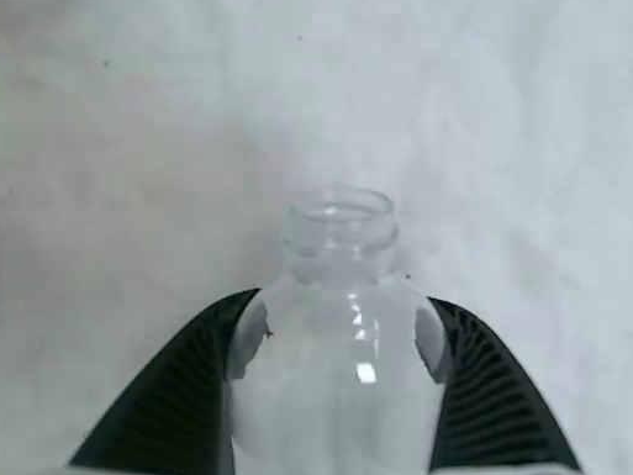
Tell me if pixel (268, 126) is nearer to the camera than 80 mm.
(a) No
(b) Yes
(a) No
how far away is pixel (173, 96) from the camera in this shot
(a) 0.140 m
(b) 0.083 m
(a) 0.140 m
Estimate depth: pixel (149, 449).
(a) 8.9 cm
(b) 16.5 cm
(a) 8.9 cm
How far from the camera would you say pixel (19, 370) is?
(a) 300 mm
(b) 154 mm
(b) 154 mm
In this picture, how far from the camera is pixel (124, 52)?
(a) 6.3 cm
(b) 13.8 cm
(b) 13.8 cm
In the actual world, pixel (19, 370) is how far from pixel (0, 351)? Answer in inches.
0.3 in
